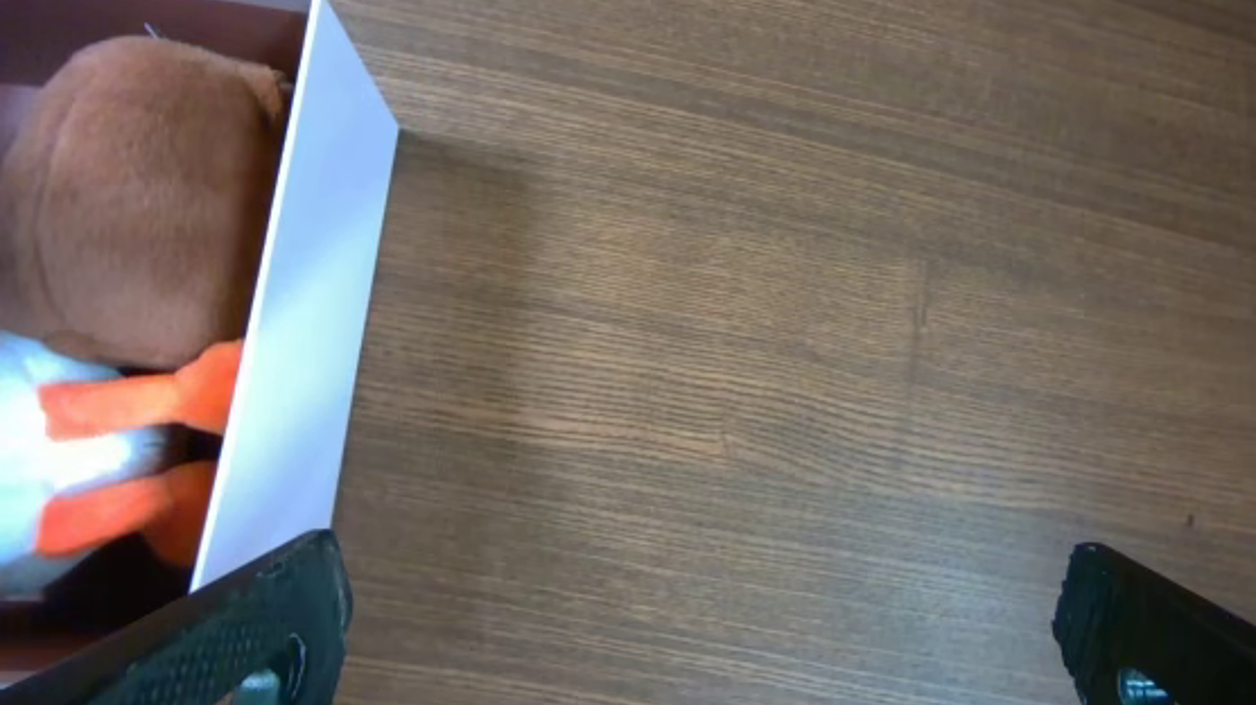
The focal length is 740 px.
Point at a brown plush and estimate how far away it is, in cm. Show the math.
Pixel: (138, 170)
Opposite edges: (100, 360), (164, 41)
Apparent span = √((164 − 100)² + (360 − 41)²) = 325 px
Actual span ≈ 9.5 cm
Depth = focal length × actual span ÷ apparent span = 740 × 9.5 ÷ 325 = 21.6 cm
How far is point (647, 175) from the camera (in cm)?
31.5
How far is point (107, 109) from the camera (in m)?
0.203
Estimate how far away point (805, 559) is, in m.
0.289
